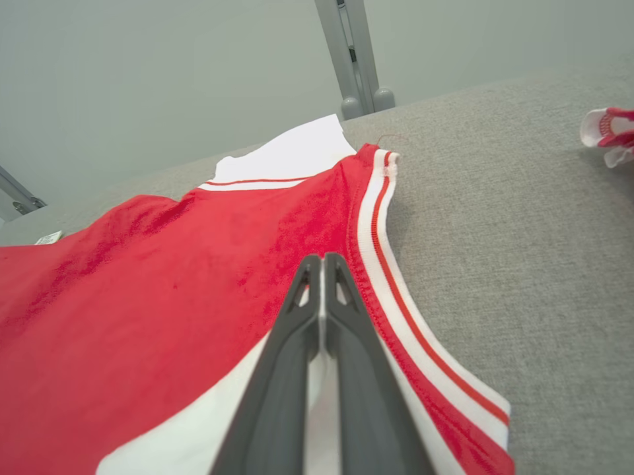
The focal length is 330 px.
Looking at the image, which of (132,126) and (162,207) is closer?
(162,207)

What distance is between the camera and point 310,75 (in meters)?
0.652

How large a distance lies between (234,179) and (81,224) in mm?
208

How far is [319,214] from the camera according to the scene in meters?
0.199

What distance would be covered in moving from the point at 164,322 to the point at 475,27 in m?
0.671

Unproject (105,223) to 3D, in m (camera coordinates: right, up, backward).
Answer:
(-0.184, 0.012, -0.276)

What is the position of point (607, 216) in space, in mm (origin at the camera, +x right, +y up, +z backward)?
(151, 11, -167)

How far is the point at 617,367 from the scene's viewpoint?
0.124 m

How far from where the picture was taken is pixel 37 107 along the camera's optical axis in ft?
2.406

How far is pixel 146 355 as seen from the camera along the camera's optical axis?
0.626 feet

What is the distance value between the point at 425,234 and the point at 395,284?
4.5cm

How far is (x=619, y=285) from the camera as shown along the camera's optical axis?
0.468 ft

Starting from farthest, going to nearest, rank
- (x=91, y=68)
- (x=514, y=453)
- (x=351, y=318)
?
(x=91, y=68) → (x=514, y=453) → (x=351, y=318)

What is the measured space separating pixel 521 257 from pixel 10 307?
1.219 feet

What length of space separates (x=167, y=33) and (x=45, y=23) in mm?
250

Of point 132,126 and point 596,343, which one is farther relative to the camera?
point 132,126

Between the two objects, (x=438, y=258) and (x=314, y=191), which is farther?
(x=314, y=191)

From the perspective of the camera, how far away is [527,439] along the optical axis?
0.391 feet

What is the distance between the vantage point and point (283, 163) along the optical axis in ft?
0.945

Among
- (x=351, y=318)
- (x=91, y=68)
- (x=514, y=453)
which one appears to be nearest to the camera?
(x=351, y=318)

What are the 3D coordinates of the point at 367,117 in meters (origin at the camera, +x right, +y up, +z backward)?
(0.052, 0.124, -0.335)

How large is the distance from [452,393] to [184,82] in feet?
2.467

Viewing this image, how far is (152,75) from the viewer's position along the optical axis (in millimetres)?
669
